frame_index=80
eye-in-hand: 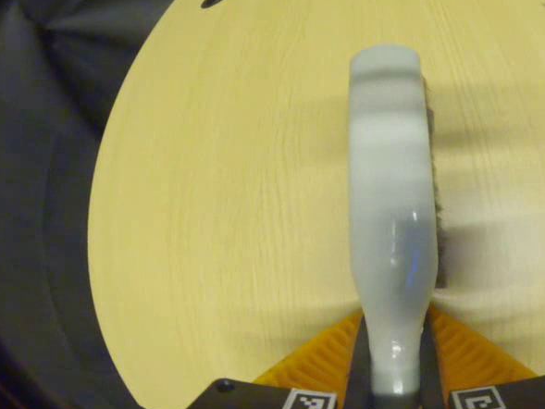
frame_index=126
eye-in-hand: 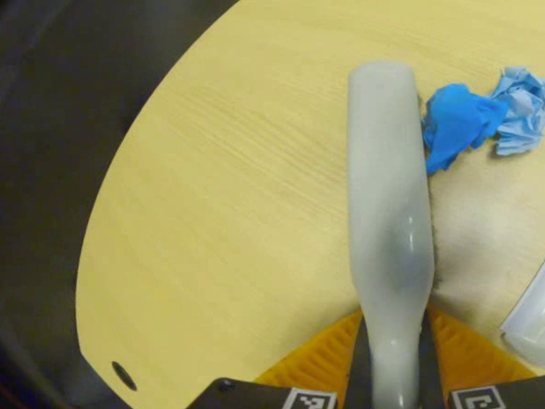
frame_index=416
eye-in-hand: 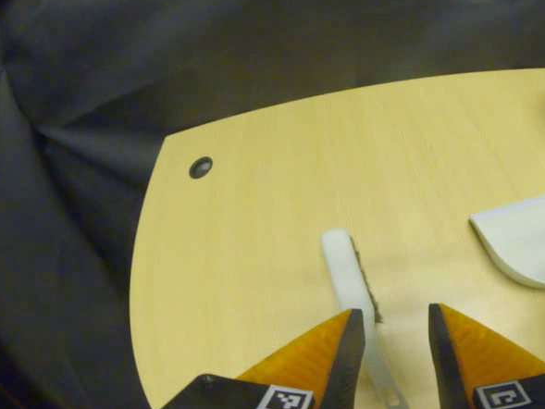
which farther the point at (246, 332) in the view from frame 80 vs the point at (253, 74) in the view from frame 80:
The point at (253, 74) in the view from frame 80.
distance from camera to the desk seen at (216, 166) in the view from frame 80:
23 cm.
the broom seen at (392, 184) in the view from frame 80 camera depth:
12 cm.
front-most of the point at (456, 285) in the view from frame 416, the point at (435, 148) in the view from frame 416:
The point at (456, 285) in the view from frame 416.
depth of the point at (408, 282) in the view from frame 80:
11 cm.
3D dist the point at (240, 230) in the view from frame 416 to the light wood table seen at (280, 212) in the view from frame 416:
7 cm.
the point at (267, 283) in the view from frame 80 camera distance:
19 cm.
